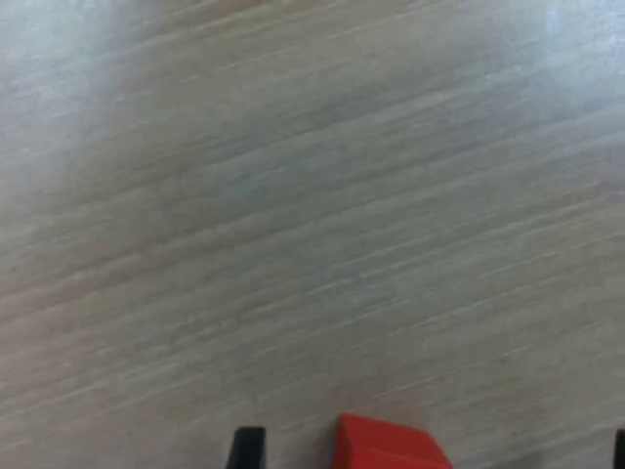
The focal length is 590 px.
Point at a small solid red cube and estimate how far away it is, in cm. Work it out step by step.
Position in the image: (369, 444)
Edges: (336, 441), (436, 441)
Apparent size = 436 - 336 = 100 px
True size ≈ 2.6 cm
Depth = focal length · true size / apparent size = 590 · 2.6 / 100 = 15.3 cm
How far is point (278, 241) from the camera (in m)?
0.166
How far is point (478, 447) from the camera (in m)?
0.170
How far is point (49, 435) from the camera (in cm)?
16.5
